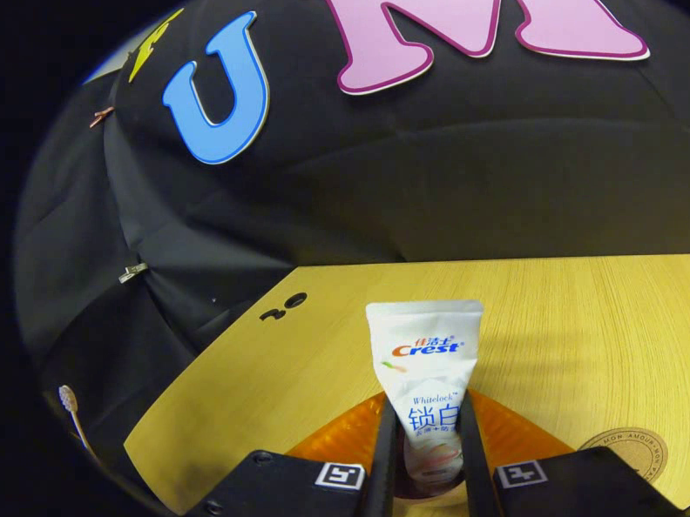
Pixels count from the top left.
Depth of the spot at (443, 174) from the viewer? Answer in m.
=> 0.34 m.
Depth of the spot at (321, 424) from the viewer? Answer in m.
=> 0.27 m.
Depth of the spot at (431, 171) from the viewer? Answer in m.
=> 0.34 m.
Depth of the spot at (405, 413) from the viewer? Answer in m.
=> 0.10 m.
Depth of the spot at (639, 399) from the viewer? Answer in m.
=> 0.10 m.
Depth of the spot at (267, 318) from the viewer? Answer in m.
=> 0.58 m.
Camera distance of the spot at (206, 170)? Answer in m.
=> 0.55 m.
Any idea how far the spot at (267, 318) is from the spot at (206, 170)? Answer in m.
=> 0.40 m.
